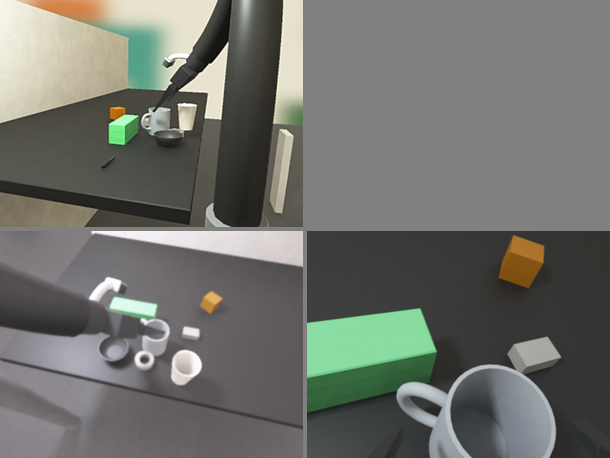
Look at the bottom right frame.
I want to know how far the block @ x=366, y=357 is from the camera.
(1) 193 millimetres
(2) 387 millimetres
1
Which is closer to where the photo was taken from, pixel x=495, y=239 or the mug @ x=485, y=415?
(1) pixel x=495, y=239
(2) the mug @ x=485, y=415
2
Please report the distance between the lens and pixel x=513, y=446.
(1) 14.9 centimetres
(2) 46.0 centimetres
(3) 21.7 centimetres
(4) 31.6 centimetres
3
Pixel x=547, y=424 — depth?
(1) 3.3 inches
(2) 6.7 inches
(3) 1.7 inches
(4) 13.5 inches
2
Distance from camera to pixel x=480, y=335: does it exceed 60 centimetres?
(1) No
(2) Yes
1
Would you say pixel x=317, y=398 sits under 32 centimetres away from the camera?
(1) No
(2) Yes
2
